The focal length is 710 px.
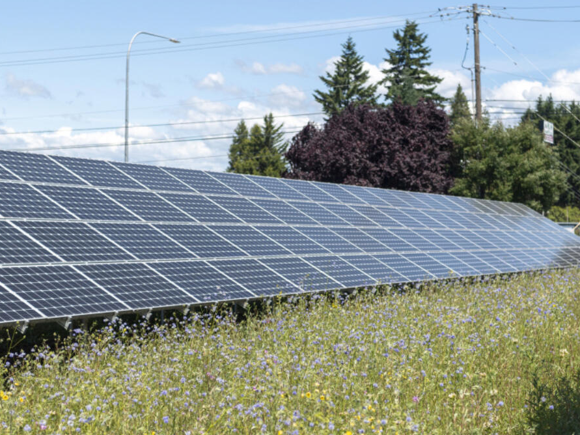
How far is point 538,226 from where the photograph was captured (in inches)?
1299

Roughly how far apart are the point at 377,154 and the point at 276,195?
988 inches

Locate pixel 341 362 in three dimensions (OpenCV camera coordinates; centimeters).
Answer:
(60, 169, 829)

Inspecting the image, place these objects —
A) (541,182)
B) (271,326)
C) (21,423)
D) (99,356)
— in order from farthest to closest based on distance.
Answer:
(541,182)
(271,326)
(99,356)
(21,423)

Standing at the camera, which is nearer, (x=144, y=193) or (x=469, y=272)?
(x=144, y=193)

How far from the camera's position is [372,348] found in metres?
8.77

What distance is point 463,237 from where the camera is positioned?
24899mm

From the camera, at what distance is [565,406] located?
7328 millimetres

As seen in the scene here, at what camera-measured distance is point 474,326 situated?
11111 millimetres

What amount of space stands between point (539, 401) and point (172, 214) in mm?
9933

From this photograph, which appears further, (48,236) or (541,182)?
(541,182)

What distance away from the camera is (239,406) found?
18.8 feet

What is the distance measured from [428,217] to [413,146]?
67.4ft

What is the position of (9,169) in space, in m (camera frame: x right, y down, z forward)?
(-5.89, -1.01, 14.63)

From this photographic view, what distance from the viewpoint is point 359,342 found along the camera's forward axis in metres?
9.41

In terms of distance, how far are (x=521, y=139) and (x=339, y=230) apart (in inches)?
1057

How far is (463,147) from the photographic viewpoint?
4544cm

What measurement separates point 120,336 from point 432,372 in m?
5.43

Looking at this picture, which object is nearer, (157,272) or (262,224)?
(157,272)

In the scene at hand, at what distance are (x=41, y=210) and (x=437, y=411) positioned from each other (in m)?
8.84

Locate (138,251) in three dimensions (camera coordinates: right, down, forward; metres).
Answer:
(-2.81, 0.64, 13.08)

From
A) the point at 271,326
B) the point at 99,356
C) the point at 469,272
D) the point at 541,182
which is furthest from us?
the point at 541,182

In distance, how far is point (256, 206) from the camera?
19.3 meters
